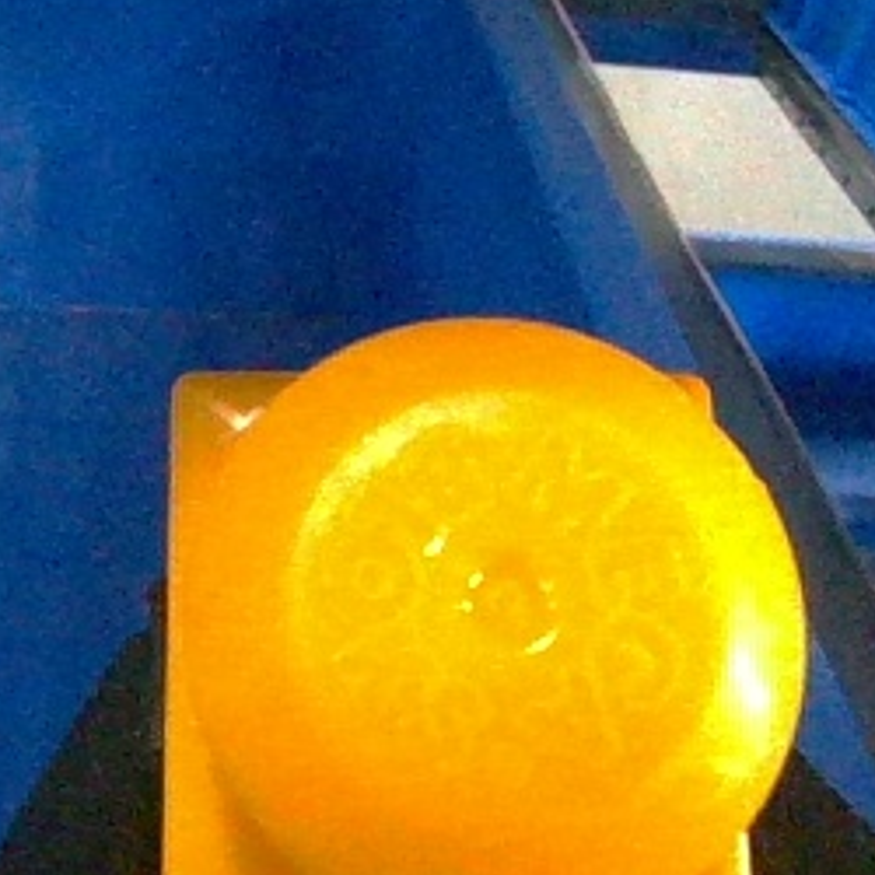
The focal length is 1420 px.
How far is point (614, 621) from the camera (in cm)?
6.5
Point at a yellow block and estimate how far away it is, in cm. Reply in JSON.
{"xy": [491, 621], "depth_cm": 6.4}
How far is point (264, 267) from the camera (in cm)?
53.0
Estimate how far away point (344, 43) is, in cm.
47.3
